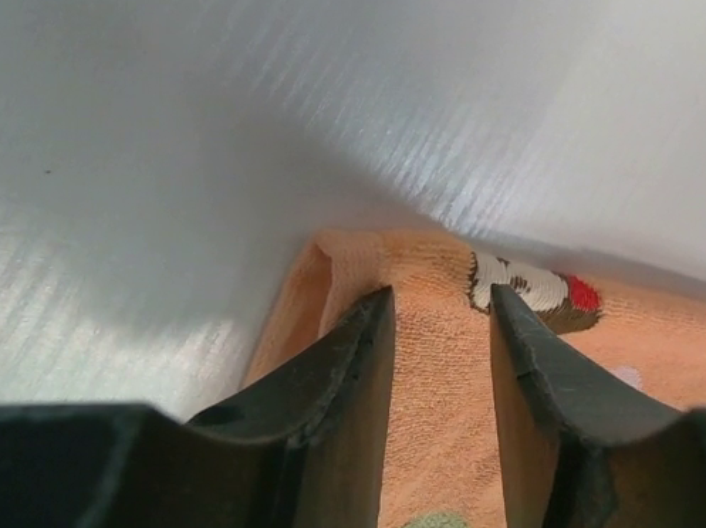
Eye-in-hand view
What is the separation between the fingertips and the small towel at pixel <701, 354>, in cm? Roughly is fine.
approximately 15 centimetres
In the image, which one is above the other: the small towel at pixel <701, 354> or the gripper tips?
the gripper tips
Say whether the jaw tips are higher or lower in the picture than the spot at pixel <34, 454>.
higher
